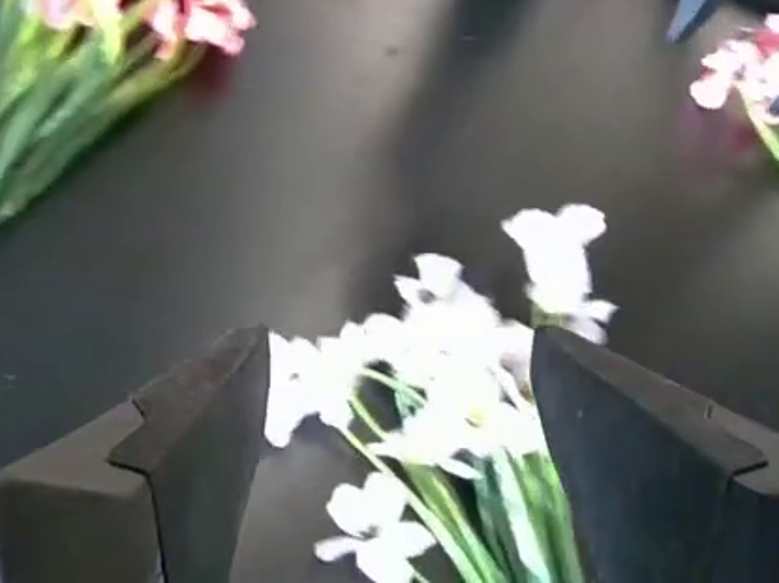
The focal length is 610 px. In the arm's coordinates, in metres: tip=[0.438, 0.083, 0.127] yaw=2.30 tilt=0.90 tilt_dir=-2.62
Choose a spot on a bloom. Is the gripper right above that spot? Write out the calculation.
Bloom: pixel (383, 542)
Spot straight below the gripper: (293, 479)
Offset right in the image ≈ 0.034 m
Offset up in the image ≈ -0.020 m
Image right, in the arm's axes = (cos(yaw), sin(yaw)) = (cos(2.30), sin(2.30)) = (-0.666, 0.746)
Image up, in the arm's axes = (-sin(yaw), cos(yaw)) = (-0.746, -0.666)
Move = offset right * image right + offset up * image up = 0.034 * (-0.666, 0.746) + (-0.020) * (-0.746, -0.666) = (-0.008, 0.039) m
Goal = tip + move = (0.438, 0.083) + (-0.008, 0.039) = (0.430, 0.122) m
Distance to move = sqrt((-0.008)^2 + 0.039^2) = 0.040 m
Lined up (within 0.02 m)? 0.040 >= 0.02, so no
